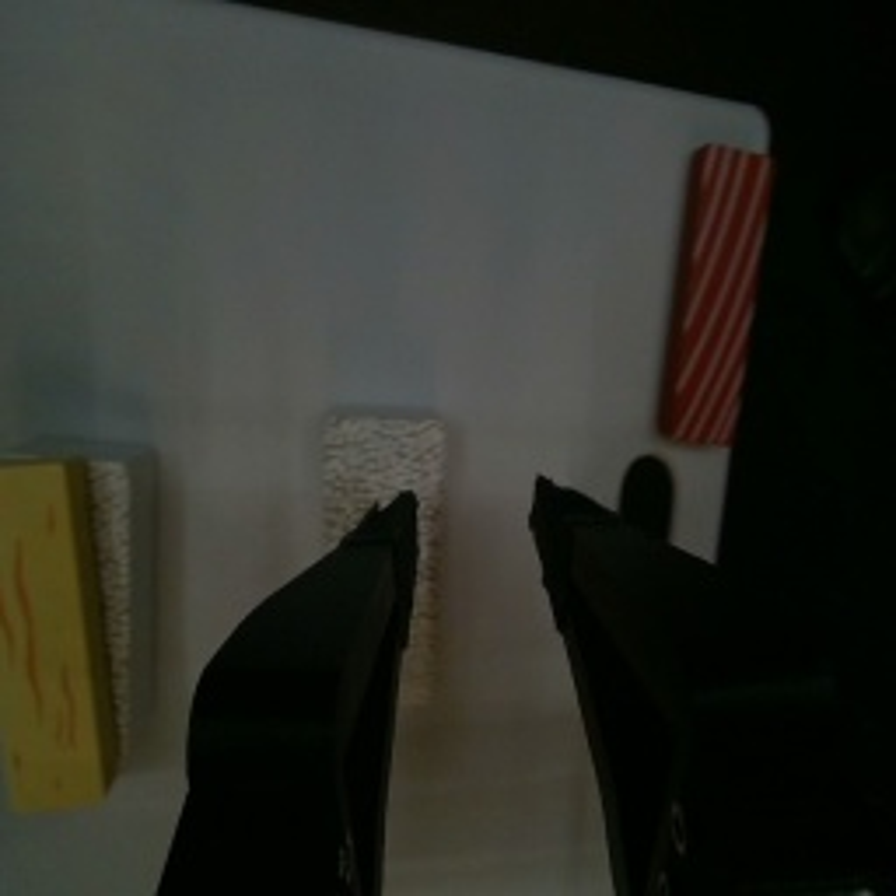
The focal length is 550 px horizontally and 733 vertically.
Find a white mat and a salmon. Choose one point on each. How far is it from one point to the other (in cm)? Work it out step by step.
White mat: at (351, 211), depth ≈ 18.9 cm
Salmon: at (719, 292), depth ≈ 20.6 cm
Difference across the image ≈ 13.7 cm
Depth difference = 20.6 - 18.9 = 1.7 cm
Total distance = √(difference across the image² + depth difference²) = √(13.7² + 1.7²) = 13.8 cm
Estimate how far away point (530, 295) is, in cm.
20.0
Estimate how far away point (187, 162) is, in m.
0.181
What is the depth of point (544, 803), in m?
0.225
